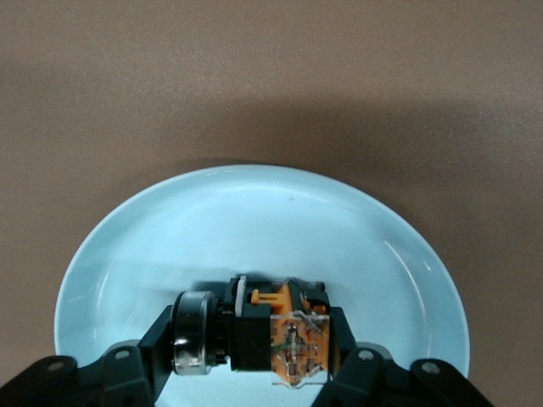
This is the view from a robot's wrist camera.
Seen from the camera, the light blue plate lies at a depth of 15.0 cm.
